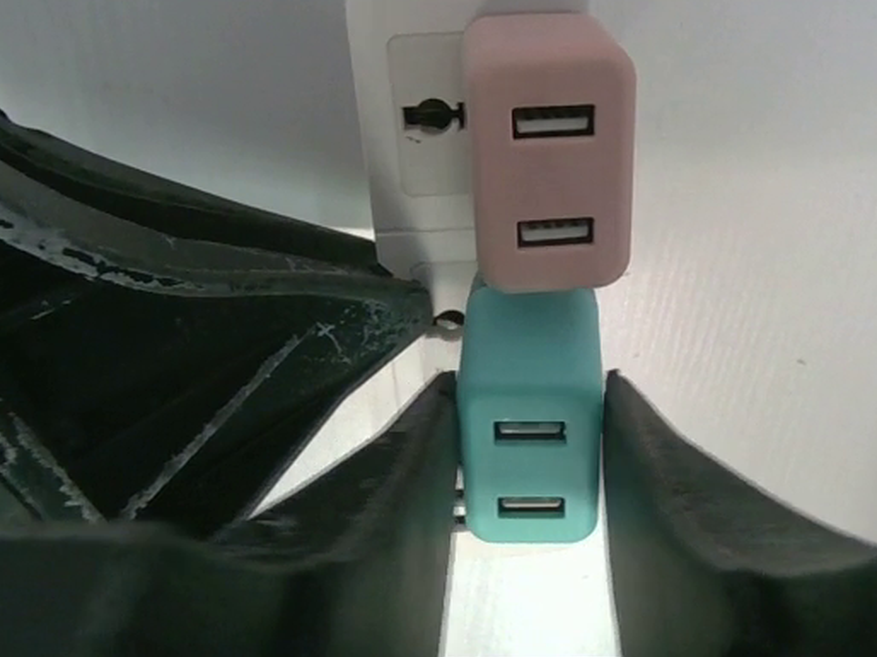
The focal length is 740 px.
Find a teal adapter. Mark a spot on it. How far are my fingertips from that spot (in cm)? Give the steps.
Where the fingertips would meet: pixel (530, 386), depth ≈ 14.9 cm
Teal adapter: pixel (529, 377), depth ≈ 12.6 cm
Ahead = object depth - fingertip depth = 12.6 - 14.9 = -2.3 cm
Right of the fingertips ≈ 0.0 cm
Down from the fingertips ≈ -0.4 cm
Straight-line distance = sqrt(ahead^2 + right^2 + down^2) = sqrt((-2.3)^2 + 0.0^2 + (-0.4)^2) = 2.3 cm
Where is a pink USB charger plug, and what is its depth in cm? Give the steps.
Pixel: (550, 72)
Opposite edges: (473, 156), (631, 147)
Size in the image = sqrt((631 - 473)^2 + (156 - 147)^2) = 158 px
True size ≈ 2.4 cm
Distance = focal length * true size / size in the image = 740 * 2.4 / 158 = 11.2 cm
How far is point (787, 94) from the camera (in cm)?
18.9
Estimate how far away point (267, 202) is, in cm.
18.7
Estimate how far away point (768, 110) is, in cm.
19.1
